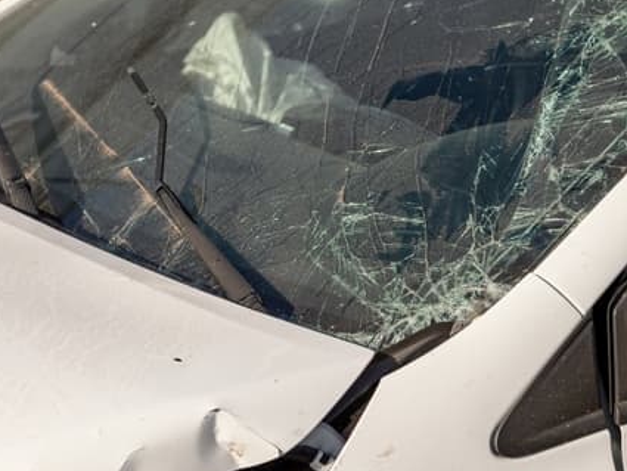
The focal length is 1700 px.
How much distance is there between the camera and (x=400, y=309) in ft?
6.65

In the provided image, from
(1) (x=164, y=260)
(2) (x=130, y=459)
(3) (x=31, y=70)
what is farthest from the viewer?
(3) (x=31, y=70)

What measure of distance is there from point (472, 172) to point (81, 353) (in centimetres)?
55

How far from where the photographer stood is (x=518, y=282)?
1.95 meters

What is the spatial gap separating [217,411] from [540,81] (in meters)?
0.67

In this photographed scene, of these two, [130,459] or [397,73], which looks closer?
[130,459]

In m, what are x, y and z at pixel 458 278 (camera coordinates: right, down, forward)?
(0.17, 0.05, 2.02)

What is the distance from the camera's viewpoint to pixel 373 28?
8.05 feet

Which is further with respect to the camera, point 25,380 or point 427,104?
point 427,104

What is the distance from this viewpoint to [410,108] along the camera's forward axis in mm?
2275

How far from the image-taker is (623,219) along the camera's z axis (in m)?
1.93

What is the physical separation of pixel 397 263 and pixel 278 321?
17cm

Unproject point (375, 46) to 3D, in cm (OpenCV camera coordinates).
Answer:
(9, -27, 242)

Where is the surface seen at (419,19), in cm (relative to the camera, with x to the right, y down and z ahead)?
(15, -31, 242)

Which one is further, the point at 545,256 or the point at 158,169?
the point at 158,169

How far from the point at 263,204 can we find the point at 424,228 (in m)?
0.24

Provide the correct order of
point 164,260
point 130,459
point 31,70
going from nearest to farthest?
1. point 130,459
2. point 164,260
3. point 31,70

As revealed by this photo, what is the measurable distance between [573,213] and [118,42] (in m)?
1.02

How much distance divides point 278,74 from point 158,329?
2.11 ft

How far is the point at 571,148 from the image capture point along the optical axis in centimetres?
208

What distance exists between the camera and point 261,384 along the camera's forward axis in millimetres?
1874

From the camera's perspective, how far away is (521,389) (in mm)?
1854

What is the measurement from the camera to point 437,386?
1866 mm
